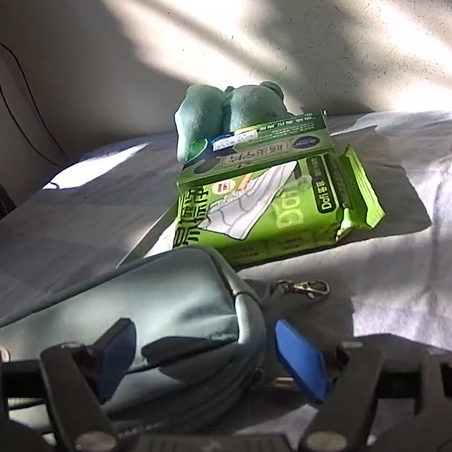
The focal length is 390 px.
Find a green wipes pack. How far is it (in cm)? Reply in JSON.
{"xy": [257, 215], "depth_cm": 23.0}
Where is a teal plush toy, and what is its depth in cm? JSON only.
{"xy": [208, 113], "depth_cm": 35.6}
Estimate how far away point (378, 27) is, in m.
0.296
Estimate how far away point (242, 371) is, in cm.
13.0
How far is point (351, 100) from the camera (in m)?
0.367
